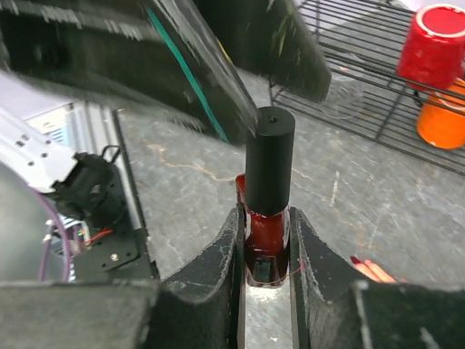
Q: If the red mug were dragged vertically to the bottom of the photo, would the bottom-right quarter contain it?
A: Yes.
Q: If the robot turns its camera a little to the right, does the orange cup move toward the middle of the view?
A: Yes.
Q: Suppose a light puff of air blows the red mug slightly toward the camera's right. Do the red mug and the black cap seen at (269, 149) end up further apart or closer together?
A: Further apart.
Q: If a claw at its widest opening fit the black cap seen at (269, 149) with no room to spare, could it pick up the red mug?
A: No.
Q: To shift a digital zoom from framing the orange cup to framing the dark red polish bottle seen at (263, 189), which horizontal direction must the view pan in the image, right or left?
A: Left.
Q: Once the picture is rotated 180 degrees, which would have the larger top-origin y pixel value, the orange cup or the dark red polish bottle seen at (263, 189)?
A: The orange cup.
